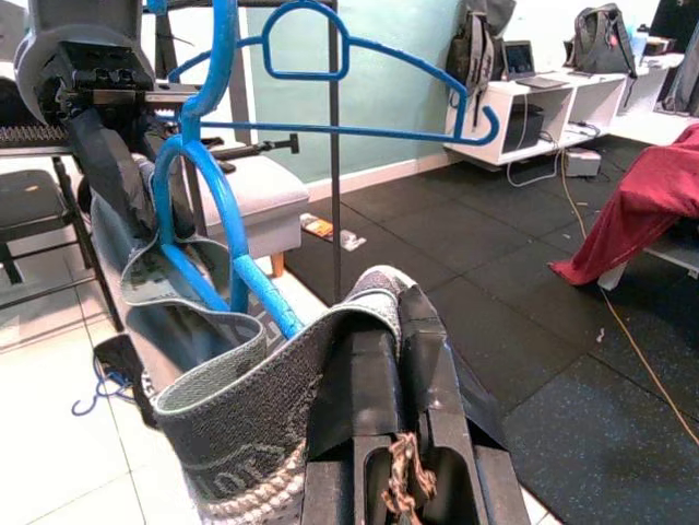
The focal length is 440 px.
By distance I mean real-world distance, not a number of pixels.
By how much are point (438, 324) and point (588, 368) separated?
4.011 ft

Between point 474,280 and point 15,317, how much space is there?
55.48 inches

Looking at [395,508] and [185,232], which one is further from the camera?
[185,232]

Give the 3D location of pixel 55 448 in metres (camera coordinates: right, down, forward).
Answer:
(-0.651, 0.418, 0.957)

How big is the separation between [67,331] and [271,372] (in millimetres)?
1429

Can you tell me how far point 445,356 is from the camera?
0.248ft

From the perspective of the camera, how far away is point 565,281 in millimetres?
1426

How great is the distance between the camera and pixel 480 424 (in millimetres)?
66

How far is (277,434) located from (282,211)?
47.25 inches

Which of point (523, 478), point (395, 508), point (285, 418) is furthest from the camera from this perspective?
point (523, 478)

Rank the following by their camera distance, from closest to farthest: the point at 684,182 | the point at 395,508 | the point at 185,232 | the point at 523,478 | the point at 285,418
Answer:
1. the point at 395,508
2. the point at 285,418
3. the point at 185,232
4. the point at 523,478
5. the point at 684,182

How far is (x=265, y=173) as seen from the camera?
132.9 centimetres

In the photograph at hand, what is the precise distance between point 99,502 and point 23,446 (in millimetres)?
251

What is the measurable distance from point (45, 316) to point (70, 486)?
0.605 metres

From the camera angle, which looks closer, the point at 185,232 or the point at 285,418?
the point at 285,418

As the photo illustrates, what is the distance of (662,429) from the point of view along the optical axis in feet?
3.174

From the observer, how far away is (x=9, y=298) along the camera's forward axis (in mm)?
1364

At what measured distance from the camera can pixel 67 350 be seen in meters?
1.191

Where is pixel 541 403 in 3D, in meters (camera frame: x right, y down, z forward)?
(0.447, 0.340, 1.027)

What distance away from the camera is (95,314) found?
1.312 m

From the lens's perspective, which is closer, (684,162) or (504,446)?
(504,446)

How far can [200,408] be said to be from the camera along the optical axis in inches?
3.31

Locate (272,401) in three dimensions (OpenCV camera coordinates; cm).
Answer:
(-1.5, 2.8, 8.5)
